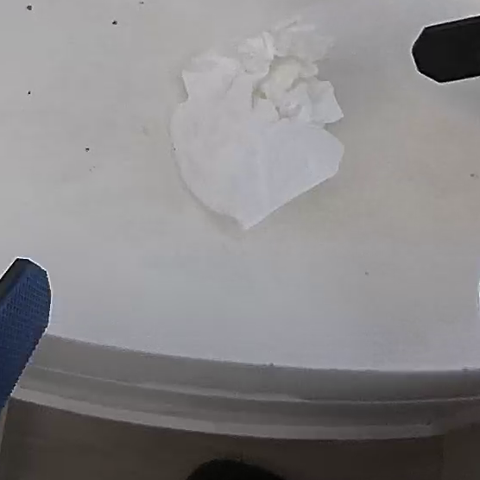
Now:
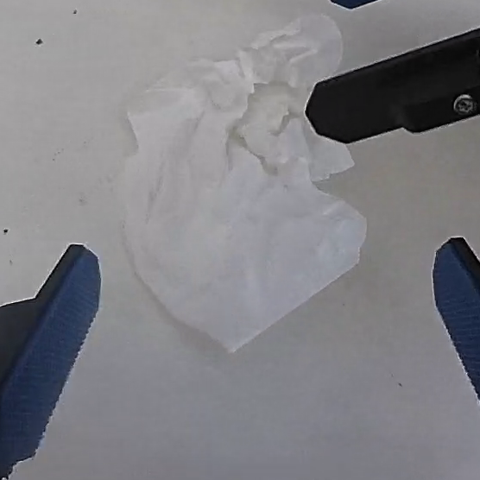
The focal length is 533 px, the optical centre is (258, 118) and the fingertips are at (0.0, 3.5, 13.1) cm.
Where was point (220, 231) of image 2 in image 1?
[243, 152]
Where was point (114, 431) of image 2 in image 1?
[157, 284]
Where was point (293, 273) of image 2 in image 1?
[290, 178]
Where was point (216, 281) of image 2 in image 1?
[238, 183]
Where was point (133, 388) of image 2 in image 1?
[173, 256]
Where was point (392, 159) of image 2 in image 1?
[372, 115]
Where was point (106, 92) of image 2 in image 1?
[165, 58]
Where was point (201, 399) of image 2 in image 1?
[221, 262]
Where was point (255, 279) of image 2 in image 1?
[265, 182]
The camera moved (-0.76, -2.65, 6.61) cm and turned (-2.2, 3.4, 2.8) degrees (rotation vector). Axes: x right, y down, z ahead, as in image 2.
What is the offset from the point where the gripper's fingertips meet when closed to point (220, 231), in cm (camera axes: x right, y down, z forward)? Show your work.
Match in image 1: (243, 152)
Lens distortion: small
Without the rotation = (243, 152) rotated by (2.2, -3.4, -2.8) degrees = (213, 133)
Parallax in y = 133 - 231 = -98 px
Pixels from centre = 133 - 118 = 15 px
Depth = (focal length * move down - pixels from centre * move ahead) / parallax = (533 * (-2.65) - 15 * 6.61) / (-98) = (-1412.45 - 99.15) / (-98) = -1511.6 / (-98) = 15.4 cm
Right of the camera = (x - centre x) * depth / focal length = (220 - 258) * 15.4 / 533 = -1.1 cm
Down from the camera = (y - centre y) * depth / focal length = (231 - 118) * 15.4 / 533 = 3.3 cm
From the fingertips = (right, down, depth) - fingertips = (-1.1, 3.3, 15.4) - (0.0, 3.5, 13.1) = (-1.1, -0.2, 2.3) cm
Between the fingers? no
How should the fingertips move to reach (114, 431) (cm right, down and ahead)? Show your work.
Match in image 1: (157, 284)
Lens distortion: too large to triangulate
Estimated depth ~ 11.6 cm
Right of the camera ~ -3.7 cm
Down from the camera ~ 8.0 cm
From the fingertips = (right, down, depth) - fingertips = (-3.7, 8.0, 11.6) - (0.0, 3.5, 13.1) = (-3.7, 4.5, -1.5) cm
Between the fingers? no
